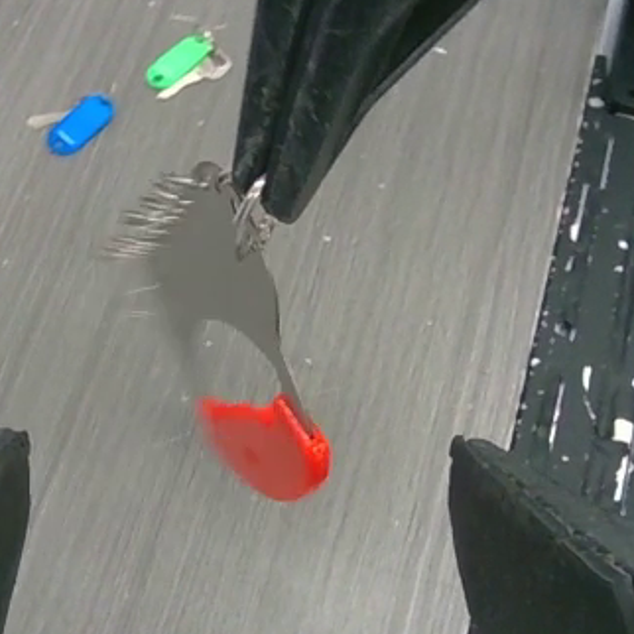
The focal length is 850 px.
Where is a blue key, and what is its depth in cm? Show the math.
Location: (85, 119)
Endpoints: (52, 150), (109, 100)
Apparent size = sqrt((109 - 52)**2 + (150 - 100)**2) = 76 px
True size ~ 4.9 cm
Depth = focal length * true size / apparent size = 850 * 4.9 / 76 = 54.8 cm
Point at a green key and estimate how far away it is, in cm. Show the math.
Location: (195, 48)
Endpoints: (148, 83), (210, 37)
Apparent size = sqrt((210 - 148)**2 + (83 - 37)**2) = 77 px
True size ~ 5.1 cm
Depth = focal length * true size / apparent size = 850 * 5.1 / 77 = 56.3 cm
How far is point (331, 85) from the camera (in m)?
0.142
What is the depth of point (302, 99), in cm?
14.4
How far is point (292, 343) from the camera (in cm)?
47.5
